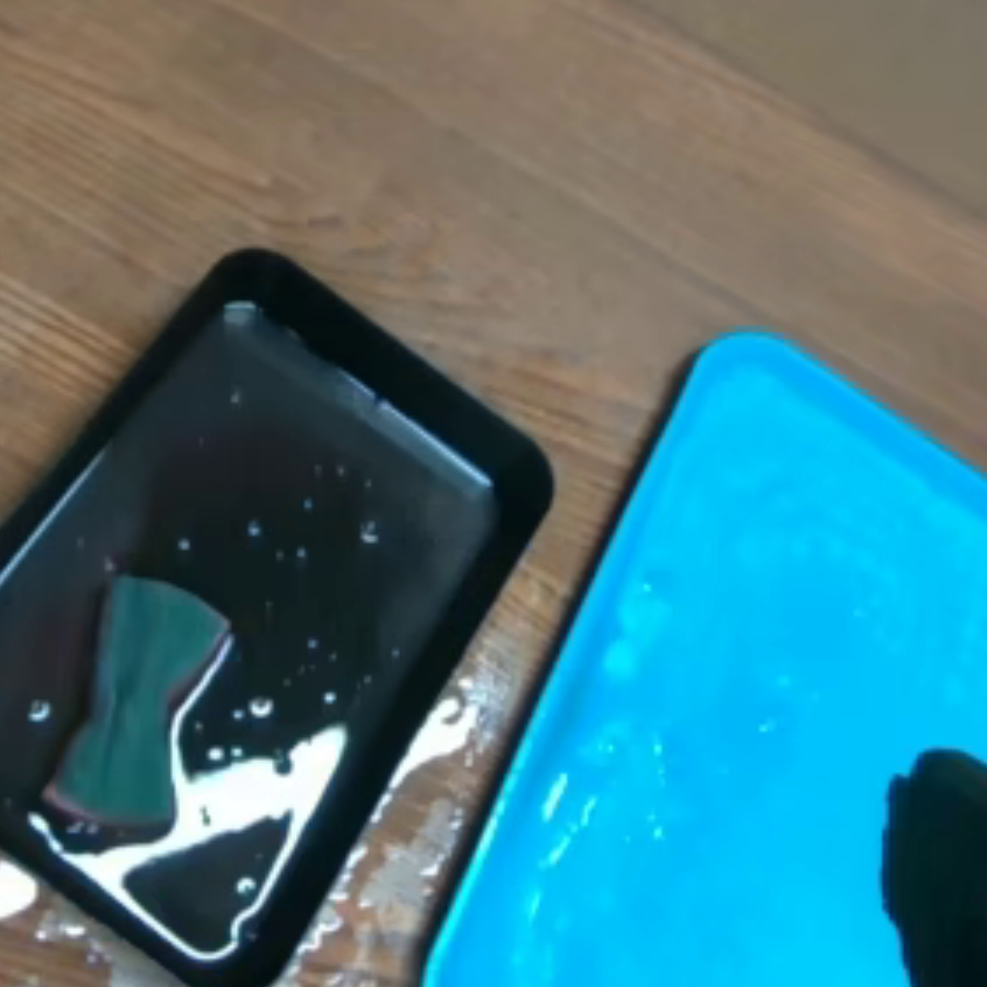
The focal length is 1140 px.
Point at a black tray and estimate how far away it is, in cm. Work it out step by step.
Location: (285, 477)
Edge pixels: (40, 874), (414, 358)
Size in pixels = √((414 - 40)² + (874 - 358)²) = 637 px
True size ≈ 26.5 cm
Depth = focal length · true size / size in pixels = 1140 · 26.5 / 637 = 47.4 cm
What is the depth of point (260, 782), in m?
0.473
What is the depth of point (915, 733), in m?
0.575
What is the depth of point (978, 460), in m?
0.656
